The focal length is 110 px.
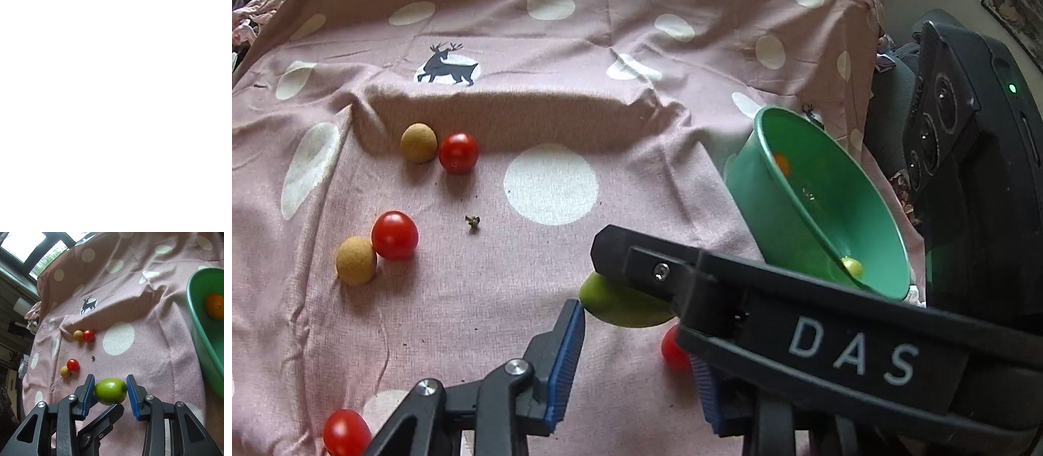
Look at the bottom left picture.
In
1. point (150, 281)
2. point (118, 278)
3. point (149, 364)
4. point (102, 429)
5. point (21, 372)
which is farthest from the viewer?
point (21, 372)

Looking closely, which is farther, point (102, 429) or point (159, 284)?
point (159, 284)

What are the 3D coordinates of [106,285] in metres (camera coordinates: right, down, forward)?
(-0.016, -0.189, 0.310)

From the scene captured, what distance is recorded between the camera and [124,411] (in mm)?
134

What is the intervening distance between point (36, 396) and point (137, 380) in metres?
0.343

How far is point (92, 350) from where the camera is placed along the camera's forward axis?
224 millimetres

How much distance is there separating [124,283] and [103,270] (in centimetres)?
13.7

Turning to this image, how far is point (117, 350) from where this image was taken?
0.630ft

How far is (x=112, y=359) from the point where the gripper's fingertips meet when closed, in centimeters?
6.5

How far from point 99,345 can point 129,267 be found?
0.279 metres

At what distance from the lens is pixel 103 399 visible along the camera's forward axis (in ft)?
0.317

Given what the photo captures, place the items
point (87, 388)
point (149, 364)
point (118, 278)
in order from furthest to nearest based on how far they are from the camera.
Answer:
point (118, 278) → point (149, 364) → point (87, 388)

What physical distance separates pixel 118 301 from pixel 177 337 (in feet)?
0.432

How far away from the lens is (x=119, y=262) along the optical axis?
30.4cm

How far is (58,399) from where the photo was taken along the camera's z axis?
196mm

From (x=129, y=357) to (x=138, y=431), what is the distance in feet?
0.391

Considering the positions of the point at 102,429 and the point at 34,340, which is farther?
the point at 34,340

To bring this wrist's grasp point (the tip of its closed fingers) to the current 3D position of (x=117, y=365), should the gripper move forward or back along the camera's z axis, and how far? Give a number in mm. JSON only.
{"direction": "forward", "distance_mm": 52}

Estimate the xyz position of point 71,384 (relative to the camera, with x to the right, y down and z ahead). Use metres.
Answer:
(-0.088, 0.088, 0.211)

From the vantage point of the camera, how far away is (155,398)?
2.84 inches

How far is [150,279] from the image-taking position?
0.182m

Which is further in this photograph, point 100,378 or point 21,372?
point 21,372

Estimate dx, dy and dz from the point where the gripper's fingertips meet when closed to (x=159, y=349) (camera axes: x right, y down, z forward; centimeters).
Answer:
(7.0, -3.7, 1.9)

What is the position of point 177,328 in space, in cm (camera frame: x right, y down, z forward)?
(8.9, -2.2, 12.5)

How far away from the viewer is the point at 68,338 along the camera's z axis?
271 millimetres

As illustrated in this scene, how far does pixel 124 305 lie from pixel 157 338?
9.3 cm

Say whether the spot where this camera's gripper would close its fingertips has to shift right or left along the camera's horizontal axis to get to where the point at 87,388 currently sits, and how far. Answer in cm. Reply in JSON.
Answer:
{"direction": "left", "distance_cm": 2.2}
